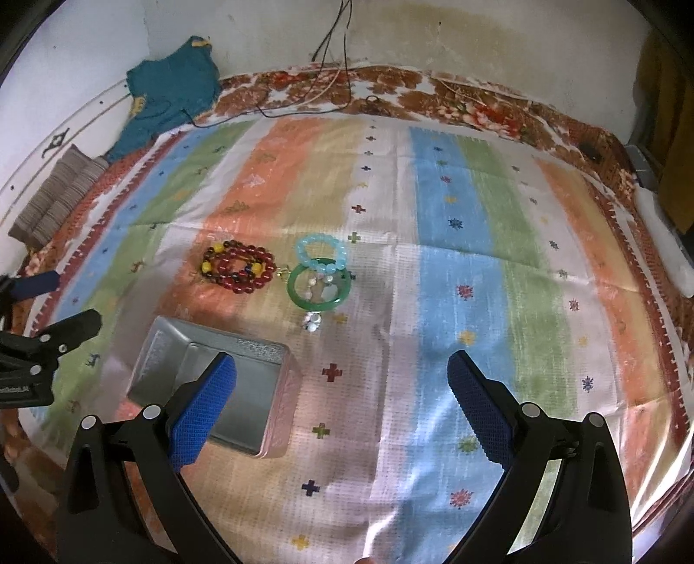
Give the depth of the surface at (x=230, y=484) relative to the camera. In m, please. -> Approx. 0.176 m.
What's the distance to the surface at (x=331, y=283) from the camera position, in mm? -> Approx. 304 mm.
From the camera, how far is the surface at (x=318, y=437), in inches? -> Approx. 8.3 in.
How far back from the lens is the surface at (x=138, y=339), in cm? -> Approx. 25.2 cm.
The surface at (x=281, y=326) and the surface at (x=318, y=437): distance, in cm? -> Approx. 12.4 cm.
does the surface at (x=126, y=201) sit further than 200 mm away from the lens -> Yes.
